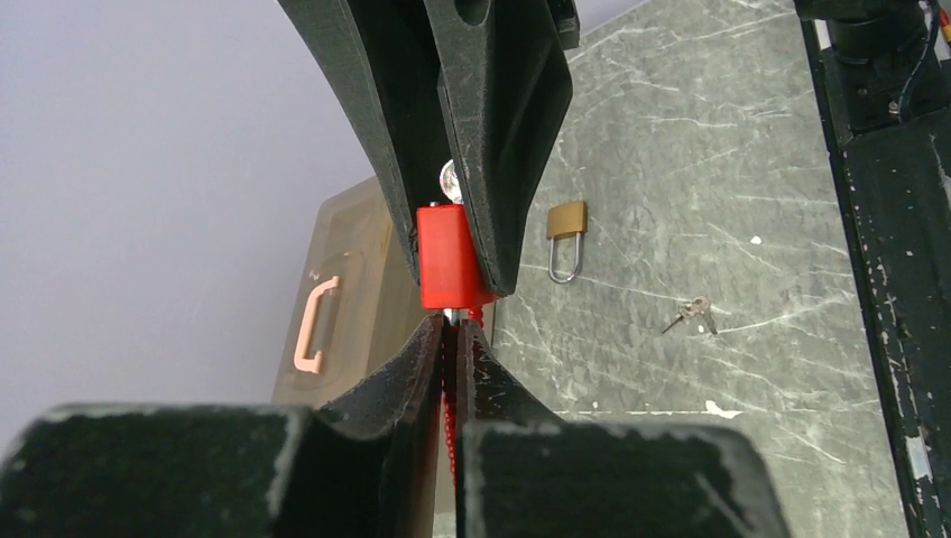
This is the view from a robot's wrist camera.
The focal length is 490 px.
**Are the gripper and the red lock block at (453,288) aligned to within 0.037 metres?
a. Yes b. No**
a

